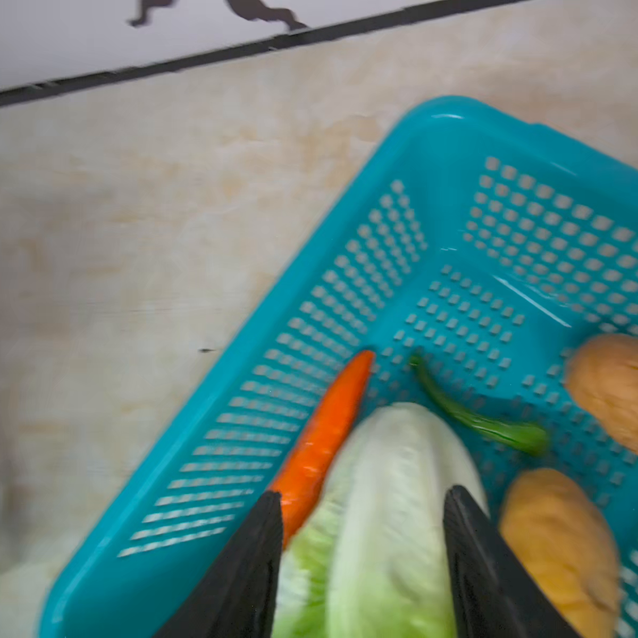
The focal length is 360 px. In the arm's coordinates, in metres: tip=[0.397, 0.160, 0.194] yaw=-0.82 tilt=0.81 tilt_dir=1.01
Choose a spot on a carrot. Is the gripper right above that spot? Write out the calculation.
Carrot: at (303, 472)
Spot straight below the gripper: (408, 466)
Offset right in the image ≈ -0.075 m
Offset up in the image ≈ -0.009 m
Image right, in the arm's axes = (cos(yaw), sin(yaw)) = (cos(-0.82), sin(-0.82)) = (0.682, -0.731)
Image up, in the arm's axes = (-sin(yaw), cos(yaw)) = (0.731, 0.682)
Move = offset right × image right + offset up × image up = -0.075 × (0.682, -0.731) + (-0.009) × (0.731, 0.682) = (-0.058, 0.049) m
Goal = tip + move = (0.397, 0.160) + (-0.058, 0.049) = (0.339, 0.209) m
Distance to move = √((-0.058)² + 0.049²) = 0.076 m
Lined up (within 0.02 m)? 0.076 ≥ 0.02, so no
